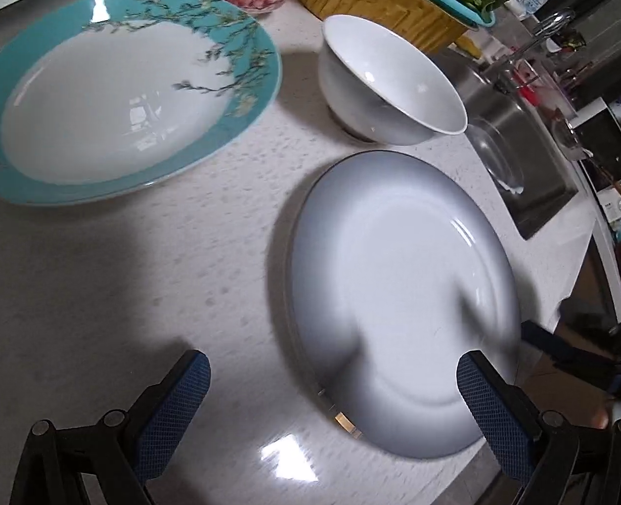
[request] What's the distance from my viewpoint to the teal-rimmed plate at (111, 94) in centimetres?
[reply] 17.7 cm.
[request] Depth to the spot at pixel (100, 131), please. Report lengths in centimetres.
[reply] 16.6 cm.
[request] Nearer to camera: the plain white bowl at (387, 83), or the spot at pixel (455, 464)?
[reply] The spot at pixel (455, 464).
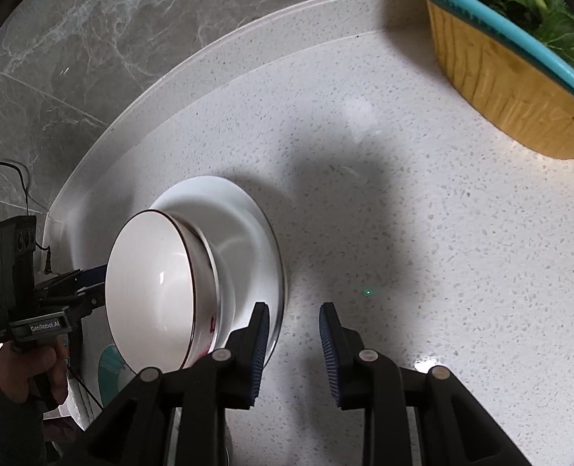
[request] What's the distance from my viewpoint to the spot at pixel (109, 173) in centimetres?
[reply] 37.4 cm.
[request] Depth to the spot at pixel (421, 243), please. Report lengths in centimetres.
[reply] 15.8 cm.
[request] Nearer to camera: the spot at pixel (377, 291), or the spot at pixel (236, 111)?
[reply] The spot at pixel (377, 291).
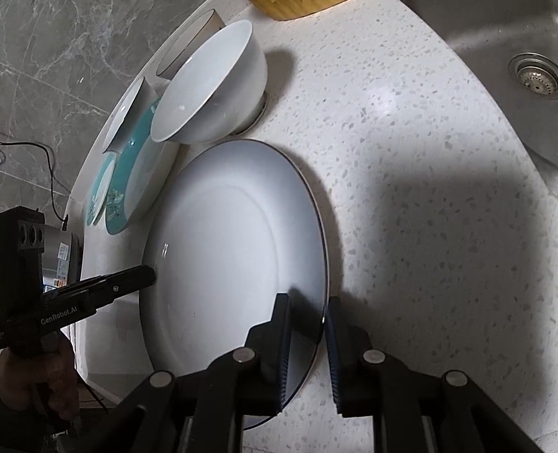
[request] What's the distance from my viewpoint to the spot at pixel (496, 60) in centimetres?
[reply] 27.8 cm.
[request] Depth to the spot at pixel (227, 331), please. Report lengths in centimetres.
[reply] 15.7 cm.
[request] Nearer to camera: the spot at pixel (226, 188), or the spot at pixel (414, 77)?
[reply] The spot at pixel (414, 77).
